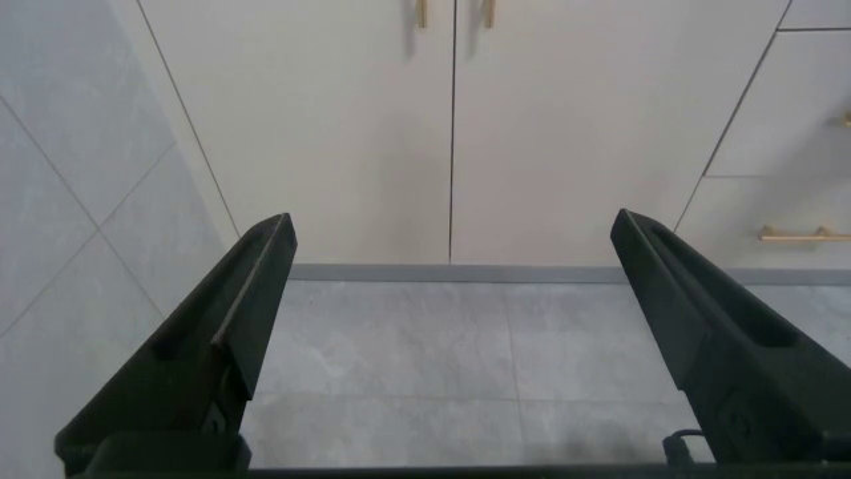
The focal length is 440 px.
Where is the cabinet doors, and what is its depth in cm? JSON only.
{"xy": [333, 120], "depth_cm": 66.3}
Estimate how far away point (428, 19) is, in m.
0.550
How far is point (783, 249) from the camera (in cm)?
82.2
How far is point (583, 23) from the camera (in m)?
0.544
